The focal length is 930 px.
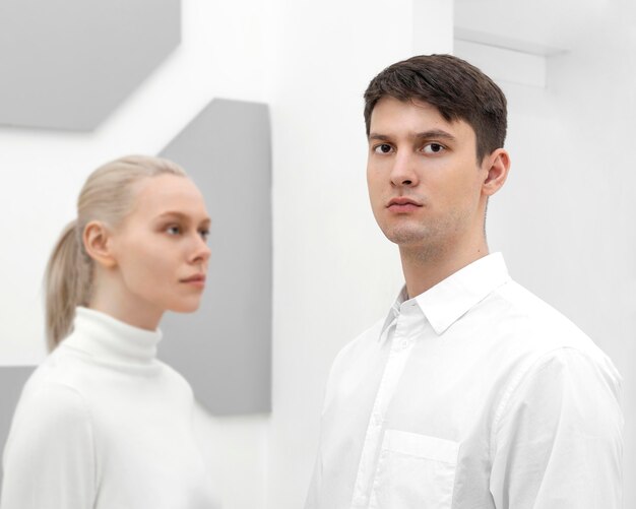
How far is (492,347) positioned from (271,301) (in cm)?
106

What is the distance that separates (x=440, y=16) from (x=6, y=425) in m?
1.22

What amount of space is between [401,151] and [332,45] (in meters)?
0.88

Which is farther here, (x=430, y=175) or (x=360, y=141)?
(x=360, y=141)

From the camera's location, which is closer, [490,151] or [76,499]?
[76,499]

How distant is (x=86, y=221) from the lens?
127 cm

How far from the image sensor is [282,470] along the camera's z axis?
2219mm

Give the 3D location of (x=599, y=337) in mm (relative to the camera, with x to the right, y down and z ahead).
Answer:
(670, 198, 2205)

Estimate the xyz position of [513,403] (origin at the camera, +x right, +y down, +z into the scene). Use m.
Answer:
(0.25, 0.19, 1.20)

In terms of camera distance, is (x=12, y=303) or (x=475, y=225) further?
(x=12, y=303)

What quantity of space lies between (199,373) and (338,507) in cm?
77

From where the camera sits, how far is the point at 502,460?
119 cm

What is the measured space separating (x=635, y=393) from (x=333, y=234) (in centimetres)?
78

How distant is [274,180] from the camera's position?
7.47ft

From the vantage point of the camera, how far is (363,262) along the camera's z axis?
2055 millimetres

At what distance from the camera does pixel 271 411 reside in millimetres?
2262

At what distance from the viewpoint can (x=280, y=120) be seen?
2.26 metres

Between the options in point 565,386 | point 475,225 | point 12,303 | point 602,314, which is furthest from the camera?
point 602,314

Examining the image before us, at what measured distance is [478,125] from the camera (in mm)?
1356

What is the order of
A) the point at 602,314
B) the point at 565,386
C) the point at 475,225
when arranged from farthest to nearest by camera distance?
1. the point at 602,314
2. the point at 475,225
3. the point at 565,386

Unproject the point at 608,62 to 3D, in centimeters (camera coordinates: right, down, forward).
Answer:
(69, -46, 221)

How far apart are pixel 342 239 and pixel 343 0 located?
1.79 feet

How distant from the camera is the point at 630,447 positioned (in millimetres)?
2154
